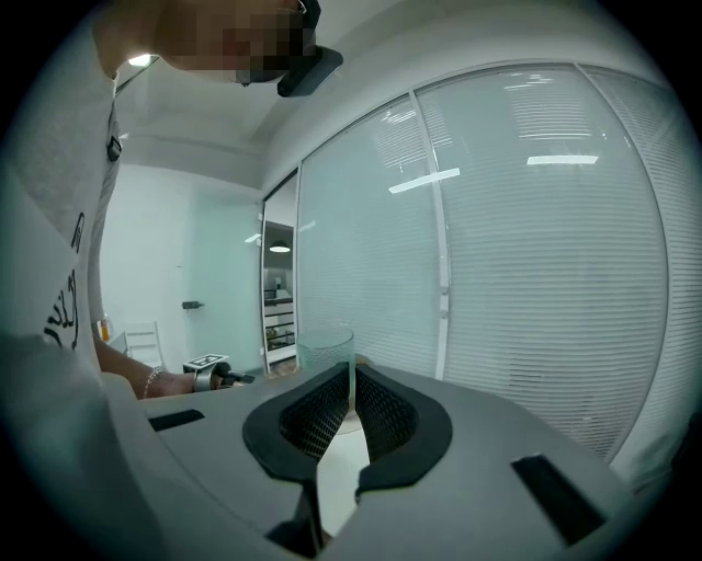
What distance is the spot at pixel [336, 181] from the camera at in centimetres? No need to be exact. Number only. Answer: 106
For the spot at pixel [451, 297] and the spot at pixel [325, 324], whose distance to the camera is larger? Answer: spot at pixel [325, 324]
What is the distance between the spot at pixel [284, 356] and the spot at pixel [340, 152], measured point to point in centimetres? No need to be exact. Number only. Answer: 276
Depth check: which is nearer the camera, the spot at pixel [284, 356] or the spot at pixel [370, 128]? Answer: spot at pixel [370, 128]
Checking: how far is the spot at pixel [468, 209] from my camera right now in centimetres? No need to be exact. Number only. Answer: 56
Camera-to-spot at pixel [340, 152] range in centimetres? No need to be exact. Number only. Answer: 104
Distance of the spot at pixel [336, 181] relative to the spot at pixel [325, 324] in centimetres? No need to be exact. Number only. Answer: 101
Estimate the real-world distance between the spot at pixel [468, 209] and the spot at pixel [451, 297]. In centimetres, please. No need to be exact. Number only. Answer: 37
